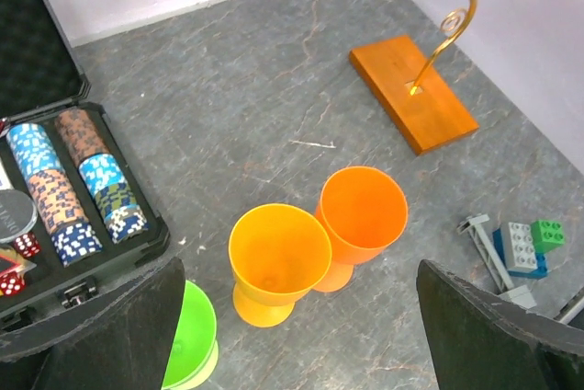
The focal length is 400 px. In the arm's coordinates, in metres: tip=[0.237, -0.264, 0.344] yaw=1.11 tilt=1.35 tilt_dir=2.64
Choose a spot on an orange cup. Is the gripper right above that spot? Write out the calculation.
Orange cup: at (277, 241)
Spot straight below the gripper: (255, 371)
Error right in the image ≈ 0.010 m
Error up in the image ≈ 0.108 m
Image right, in the arm's axes = (cos(yaw), sin(yaw)) = (cos(1.11), sin(1.11)) = (0.445, 0.896)
Image up, in the arm's axes = (-sin(yaw), cos(yaw)) = (-0.896, 0.445)
Move = error right × image right + error up × image up = 0.010 × (0.445, 0.896) + 0.108 × (-0.896, 0.445) = (-0.092, 0.057) m
Goal = tip + move = (0.237, -0.264) + (-0.092, 0.057) = (0.145, -0.207) m
Length of the move = √((-0.092)² + 0.057²) = 0.108 m
Lined up (within 0.02 m)? 0.108 ≥ 0.02, so no
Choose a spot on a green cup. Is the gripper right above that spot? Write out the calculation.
Green cup: at (194, 354)
Spot straight below the gripper: (255, 371)
Error right in the image ≈ -0.052 m
Error up in the image ≈ -0.006 m (as if seen from straight overhead; perspective puts the point's pixel above the landing spot)
Image right, in the arm's axes = (cos(yaw), sin(yaw)) = (cos(1.11), sin(1.11)) = (0.445, 0.896)
Image up, in the arm's axes = (-sin(yaw), cos(yaw)) = (-0.896, 0.445)
Move = error right × image right + error up × image up = -0.052 × (0.445, 0.896) + (-0.006) × (-0.896, 0.445) = (-0.018, -0.049) m
Goal = tip + move = (0.237, -0.264) + (-0.018, -0.049) = (0.219, -0.313) m
Length of the move = √((-0.018)² + (-0.049)²) = 0.052 m
Lined up (within 0.02 m)? 0.052 ≥ 0.02, so no
